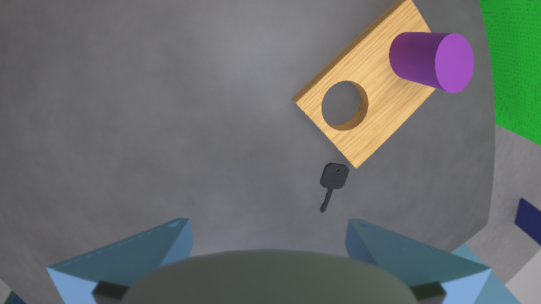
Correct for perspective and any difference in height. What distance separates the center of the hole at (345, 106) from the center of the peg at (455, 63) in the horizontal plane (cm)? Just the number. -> 8.1
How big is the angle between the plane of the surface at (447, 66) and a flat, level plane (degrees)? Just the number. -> 0
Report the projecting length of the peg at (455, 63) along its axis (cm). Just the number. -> 6.3
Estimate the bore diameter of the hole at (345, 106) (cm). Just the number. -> 4.6
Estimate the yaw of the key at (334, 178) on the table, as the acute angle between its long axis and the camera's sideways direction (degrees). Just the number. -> 77
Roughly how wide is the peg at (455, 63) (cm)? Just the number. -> 4.6
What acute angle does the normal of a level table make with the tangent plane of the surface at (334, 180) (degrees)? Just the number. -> 90
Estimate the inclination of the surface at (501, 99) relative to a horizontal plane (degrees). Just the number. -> 90
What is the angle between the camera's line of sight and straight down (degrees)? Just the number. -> 24
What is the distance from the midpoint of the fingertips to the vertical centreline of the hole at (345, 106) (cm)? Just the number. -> 8.9
